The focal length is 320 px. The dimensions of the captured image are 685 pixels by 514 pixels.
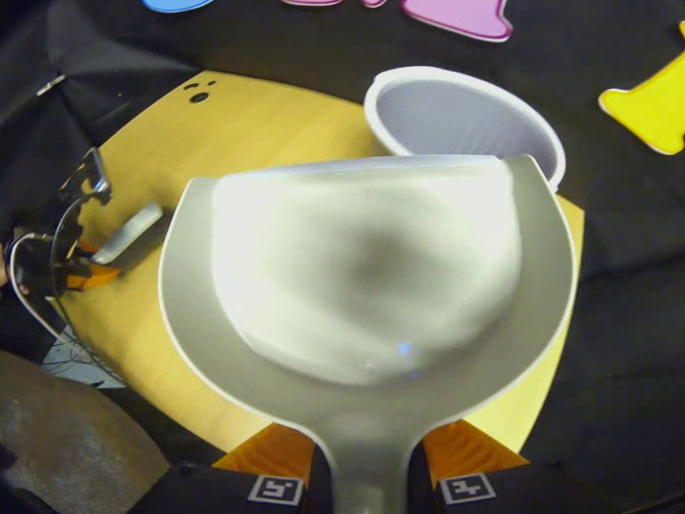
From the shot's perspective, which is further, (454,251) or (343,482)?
(454,251)

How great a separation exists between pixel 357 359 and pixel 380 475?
76 mm

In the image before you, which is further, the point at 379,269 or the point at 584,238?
the point at 584,238

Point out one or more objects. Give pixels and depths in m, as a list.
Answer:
- tabletop [211,142]: 0.574 m
- dustpan [365,267]: 0.167 m
- bin [461,119]: 0.370 m

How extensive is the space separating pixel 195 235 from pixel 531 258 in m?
0.189

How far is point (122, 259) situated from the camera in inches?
15.63

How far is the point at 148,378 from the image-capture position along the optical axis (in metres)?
0.371

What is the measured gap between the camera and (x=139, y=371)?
14.71 inches

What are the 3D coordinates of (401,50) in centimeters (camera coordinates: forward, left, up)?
(38.7, -8.5, 37.6)

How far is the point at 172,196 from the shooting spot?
510 millimetres

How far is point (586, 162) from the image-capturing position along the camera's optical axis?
39.7 cm

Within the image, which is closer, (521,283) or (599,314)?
(521,283)

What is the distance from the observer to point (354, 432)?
10.1 centimetres

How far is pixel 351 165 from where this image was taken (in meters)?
0.166

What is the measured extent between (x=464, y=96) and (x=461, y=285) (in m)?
0.332

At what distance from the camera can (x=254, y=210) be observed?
0.177 meters

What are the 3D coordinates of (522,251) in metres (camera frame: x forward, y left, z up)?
(0.149, -0.098, 0.004)

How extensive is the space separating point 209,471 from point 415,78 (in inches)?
16.99
